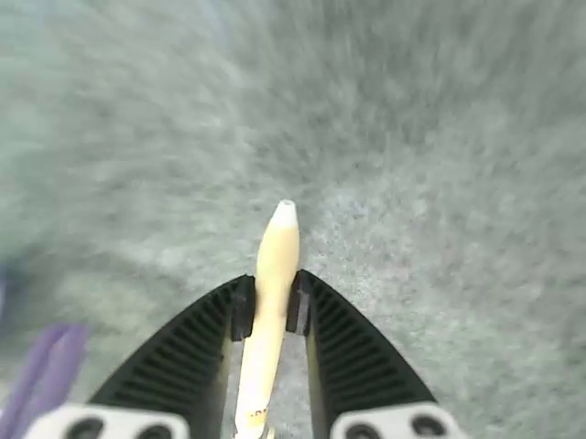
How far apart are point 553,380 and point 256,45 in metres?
0.194

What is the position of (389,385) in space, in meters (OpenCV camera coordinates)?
(0.018, 0.034, 0.085)

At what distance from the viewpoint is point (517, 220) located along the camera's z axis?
16.3 centimetres

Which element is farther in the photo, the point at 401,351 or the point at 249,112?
the point at 401,351

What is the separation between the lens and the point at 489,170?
15.6 centimetres

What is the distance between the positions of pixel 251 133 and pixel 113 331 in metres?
0.114

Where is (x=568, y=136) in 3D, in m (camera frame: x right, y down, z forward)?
(0.096, -0.030, 0.150)

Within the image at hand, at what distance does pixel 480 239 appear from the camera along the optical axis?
0.167 meters

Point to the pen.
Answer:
(276,251)

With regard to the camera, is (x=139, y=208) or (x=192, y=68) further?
(x=139, y=208)

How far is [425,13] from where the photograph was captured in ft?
0.445

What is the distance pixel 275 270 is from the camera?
132 mm

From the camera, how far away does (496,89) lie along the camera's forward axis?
0.145 meters

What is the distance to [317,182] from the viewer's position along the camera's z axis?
0.160 meters

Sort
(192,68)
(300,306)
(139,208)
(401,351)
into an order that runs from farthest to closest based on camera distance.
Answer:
1. (401,351)
2. (139,208)
3. (192,68)
4. (300,306)

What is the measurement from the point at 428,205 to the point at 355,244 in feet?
0.108

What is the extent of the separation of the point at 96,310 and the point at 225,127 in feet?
0.343

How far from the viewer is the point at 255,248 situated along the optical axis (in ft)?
0.565
